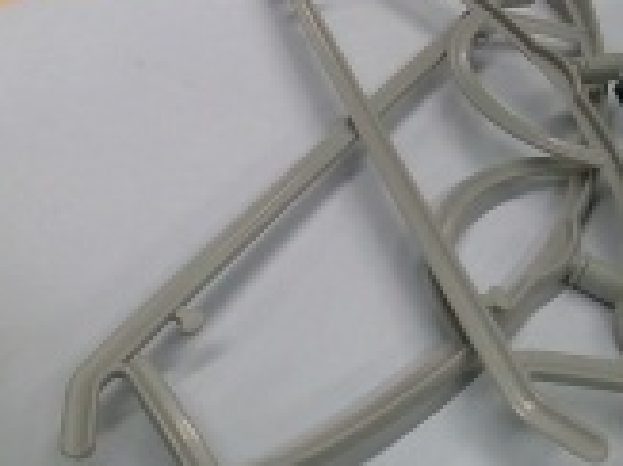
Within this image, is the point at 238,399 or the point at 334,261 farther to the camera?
the point at 334,261

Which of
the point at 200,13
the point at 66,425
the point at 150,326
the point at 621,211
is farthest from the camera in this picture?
the point at 200,13

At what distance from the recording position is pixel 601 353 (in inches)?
12.03

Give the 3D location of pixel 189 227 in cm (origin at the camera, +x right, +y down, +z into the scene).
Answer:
(-5.0, -0.3, 33.0)

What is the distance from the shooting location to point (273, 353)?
0.957 feet

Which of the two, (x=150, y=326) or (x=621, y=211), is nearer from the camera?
(x=150, y=326)

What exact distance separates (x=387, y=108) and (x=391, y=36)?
0.07 meters

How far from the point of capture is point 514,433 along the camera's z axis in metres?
0.28

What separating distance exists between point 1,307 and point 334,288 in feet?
0.40

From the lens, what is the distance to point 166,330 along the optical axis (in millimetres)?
294

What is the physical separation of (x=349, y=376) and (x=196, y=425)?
5.5 cm

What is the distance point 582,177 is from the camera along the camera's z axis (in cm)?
36.6

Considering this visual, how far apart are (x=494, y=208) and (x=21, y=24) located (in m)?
0.26

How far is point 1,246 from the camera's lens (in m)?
0.31

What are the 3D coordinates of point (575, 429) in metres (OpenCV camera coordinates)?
(0.076, 0.057, 0.263)

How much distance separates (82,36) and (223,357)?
219 millimetres

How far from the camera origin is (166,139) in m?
0.37

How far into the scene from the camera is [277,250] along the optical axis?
12.82 inches

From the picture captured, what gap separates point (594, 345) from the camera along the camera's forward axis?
308mm

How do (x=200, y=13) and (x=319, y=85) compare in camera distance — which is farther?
(x=200, y=13)

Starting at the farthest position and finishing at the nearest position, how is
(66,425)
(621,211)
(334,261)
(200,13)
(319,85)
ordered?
(200,13) → (319,85) → (621,211) → (334,261) → (66,425)

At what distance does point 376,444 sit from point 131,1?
29.2 cm

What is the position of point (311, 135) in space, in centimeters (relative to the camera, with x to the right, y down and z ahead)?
(-0.1, -4.5, 37.9)
